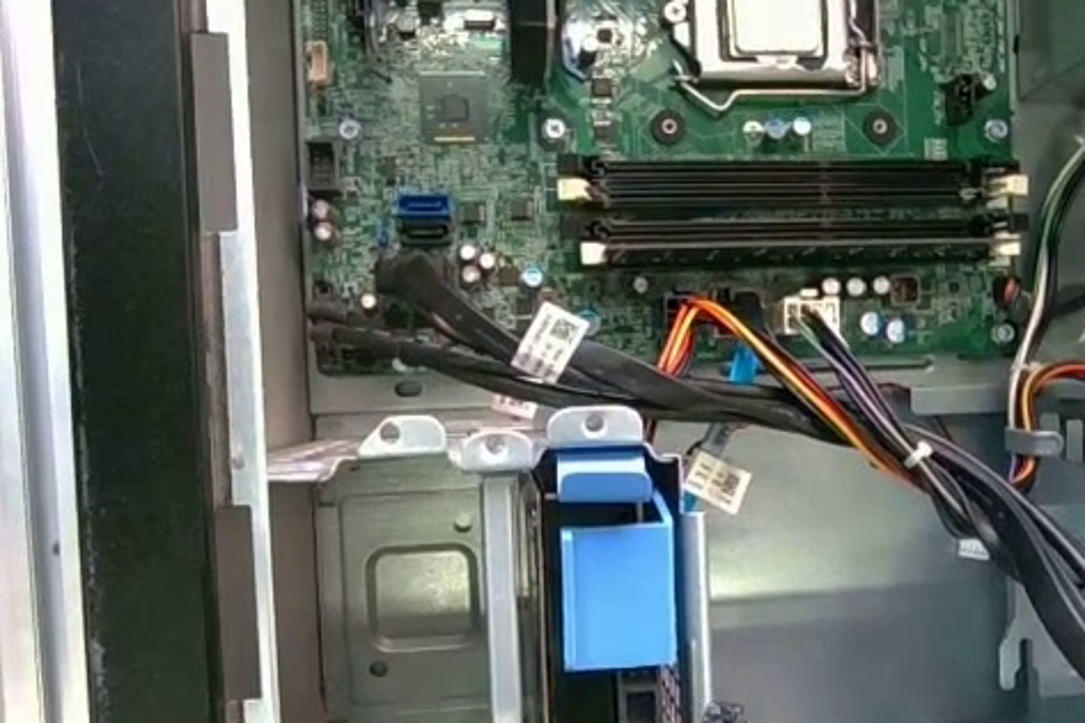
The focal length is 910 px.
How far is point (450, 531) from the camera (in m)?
0.315
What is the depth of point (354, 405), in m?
0.305
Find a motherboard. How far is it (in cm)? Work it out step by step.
Location: (618, 81)
Edges: (303, 104), (1010, 104)
Size in pixels = 1010 − 303 = 707 px
Physical size ≈ 24.5 cm
Depth = focal length × physical size ÷ size in pixels = 910 × 24.5 ÷ 707 = 31.5 cm
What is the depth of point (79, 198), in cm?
13.7
